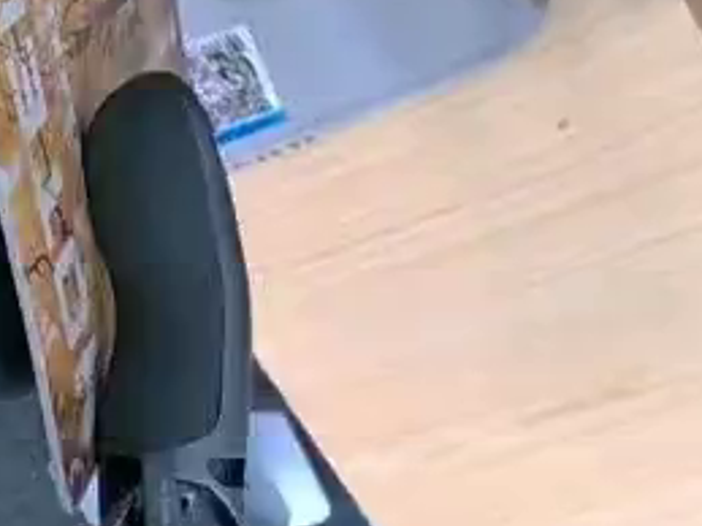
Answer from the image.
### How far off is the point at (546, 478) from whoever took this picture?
~398 mm

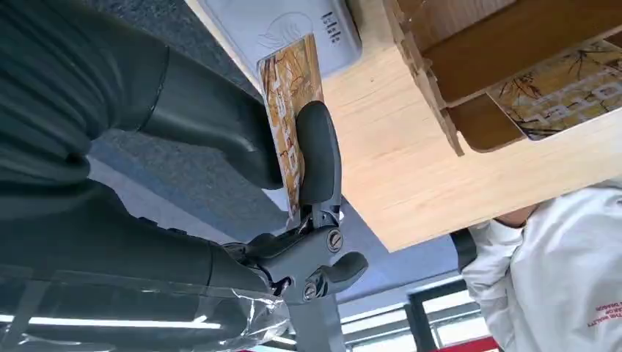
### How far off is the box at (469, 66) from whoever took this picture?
~178 mm

